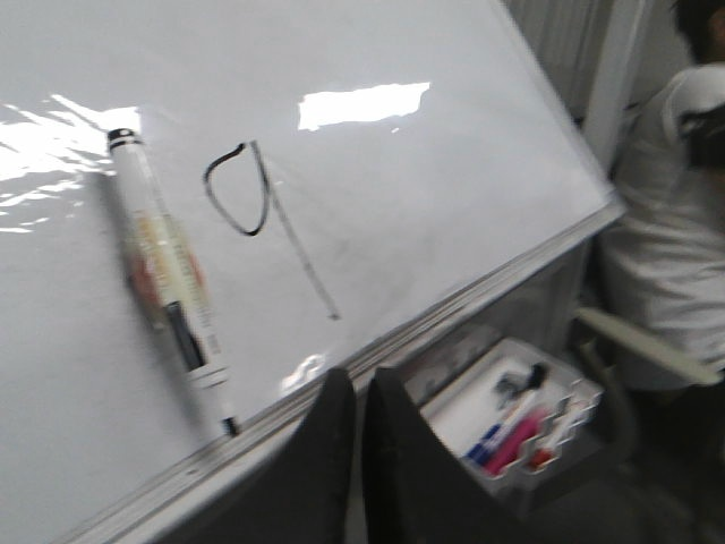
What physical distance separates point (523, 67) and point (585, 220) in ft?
0.62

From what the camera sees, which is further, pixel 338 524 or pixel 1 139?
pixel 1 139

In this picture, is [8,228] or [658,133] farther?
[658,133]

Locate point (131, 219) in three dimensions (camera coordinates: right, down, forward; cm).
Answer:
(-9.5, -1.2, 23.2)

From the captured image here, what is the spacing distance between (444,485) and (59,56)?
270mm

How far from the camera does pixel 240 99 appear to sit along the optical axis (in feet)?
1.07

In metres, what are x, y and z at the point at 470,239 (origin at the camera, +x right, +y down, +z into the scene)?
(0.082, -0.007, 0.424)

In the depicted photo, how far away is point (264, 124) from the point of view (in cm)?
33.0

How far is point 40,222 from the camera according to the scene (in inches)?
8.99

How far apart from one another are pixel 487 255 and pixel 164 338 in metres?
0.27

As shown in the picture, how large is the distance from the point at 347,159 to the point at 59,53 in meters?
0.17

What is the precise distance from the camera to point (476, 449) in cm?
48.0

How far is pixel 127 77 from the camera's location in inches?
11.06

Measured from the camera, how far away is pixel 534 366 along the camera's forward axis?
580 millimetres

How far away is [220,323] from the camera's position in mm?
263

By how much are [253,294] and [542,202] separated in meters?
0.34

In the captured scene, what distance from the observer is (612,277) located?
94.0cm

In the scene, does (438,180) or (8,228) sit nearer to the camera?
(8,228)

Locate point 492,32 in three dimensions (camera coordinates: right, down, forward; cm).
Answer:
(14.0, -23.5, 61.0)

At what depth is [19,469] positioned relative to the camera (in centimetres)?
19.4

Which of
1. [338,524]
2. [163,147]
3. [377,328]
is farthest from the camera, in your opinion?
[377,328]

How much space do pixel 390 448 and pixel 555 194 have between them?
0.51 metres

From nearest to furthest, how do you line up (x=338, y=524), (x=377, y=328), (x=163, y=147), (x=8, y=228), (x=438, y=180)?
(x=338, y=524)
(x=8, y=228)
(x=163, y=147)
(x=377, y=328)
(x=438, y=180)
